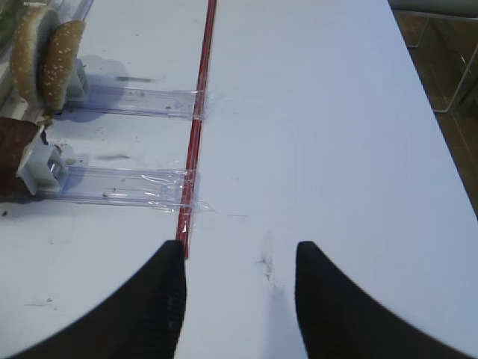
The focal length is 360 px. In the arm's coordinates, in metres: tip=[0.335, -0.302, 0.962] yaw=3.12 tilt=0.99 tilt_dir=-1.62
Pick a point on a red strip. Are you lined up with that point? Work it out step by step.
Red strip: at (198, 127)
Where the gripper would land if lowered straight down: (229, 353)
Error right in the image ≈ -0.036 m
Error up in the image ≈ 0.210 m
Image right, in the arm's axes = (cos(yaw), sin(yaw)) = (cos(3.12), sin(3.12)) = (-1.000, 0.022)
Image up, in the arm's axes = (-sin(yaw), cos(yaw)) = (-0.022, -1.000)
Move = error right × image right + error up × image up = -0.036 × (-1.000, 0.022) + 0.210 × (-0.022, -1.000) = (0.031, -0.211) m
New position = tip + move = (0.335, -0.302) + (0.031, -0.211) = (0.366, -0.513) m
Length of the move = √(0.031² + (-0.211)²) = 0.213 m
Lined up (within 0.02 m)? 0.213 ≥ 0.02, so no
